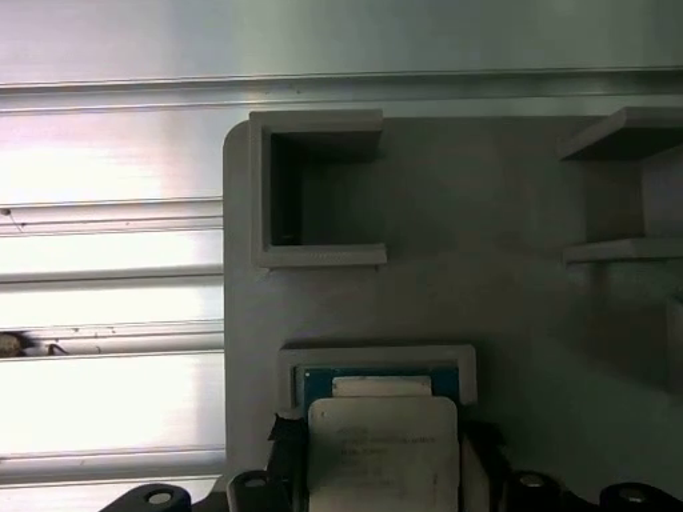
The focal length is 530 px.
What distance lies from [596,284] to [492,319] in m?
0.04

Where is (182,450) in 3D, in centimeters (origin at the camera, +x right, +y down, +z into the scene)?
(-5.1, 6.2, 17.0)

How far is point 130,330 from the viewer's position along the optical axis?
172 mm

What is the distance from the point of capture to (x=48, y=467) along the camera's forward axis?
0.562 ft

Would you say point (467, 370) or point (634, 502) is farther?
point (467, 370)

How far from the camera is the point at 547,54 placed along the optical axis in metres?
0.17

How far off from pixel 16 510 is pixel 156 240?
0.10m

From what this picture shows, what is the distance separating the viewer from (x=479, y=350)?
166 millimetres

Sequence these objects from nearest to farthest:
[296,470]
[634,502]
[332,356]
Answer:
1. [634,502]
2. [296,470]
3. [332,356]

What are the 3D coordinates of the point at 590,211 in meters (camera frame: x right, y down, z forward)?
(0.079, -0.014, 0.166)

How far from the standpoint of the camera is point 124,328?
17.2cm

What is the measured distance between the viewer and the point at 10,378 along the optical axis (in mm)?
170

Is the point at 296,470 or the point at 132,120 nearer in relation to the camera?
the point at 296,470

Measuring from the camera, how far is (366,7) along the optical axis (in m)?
0.17

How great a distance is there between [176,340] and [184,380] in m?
0.01

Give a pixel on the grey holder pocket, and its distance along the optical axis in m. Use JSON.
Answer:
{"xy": [379, 358], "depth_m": 0.156}

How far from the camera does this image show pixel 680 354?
0.16 m

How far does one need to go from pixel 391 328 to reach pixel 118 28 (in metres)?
0.13
